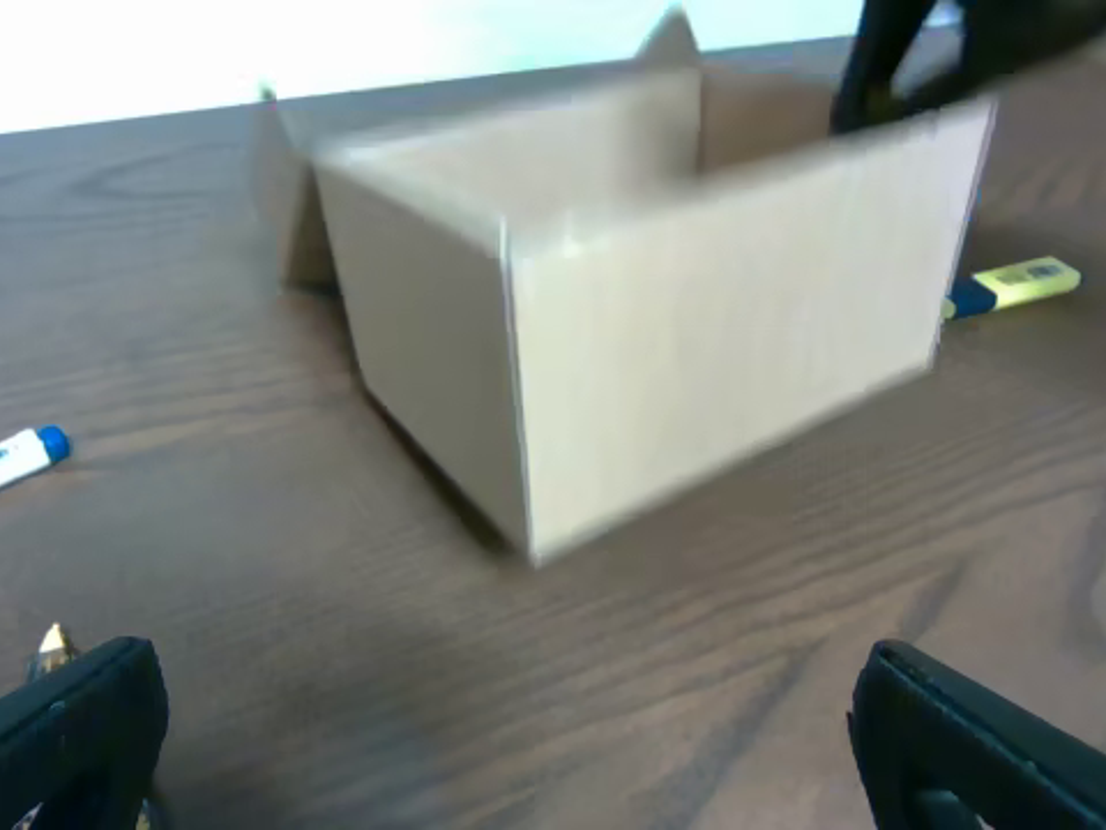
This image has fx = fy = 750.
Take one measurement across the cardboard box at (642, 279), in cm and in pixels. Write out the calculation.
Actual span ≈ 23.1 cm
Edge pixels: (355, 345), (971, 204)
Span in the image = √((971 - 355)² + (345 - 204)²) = 632 px
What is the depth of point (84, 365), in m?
0.341
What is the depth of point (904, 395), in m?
0.363
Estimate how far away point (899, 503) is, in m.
0.312
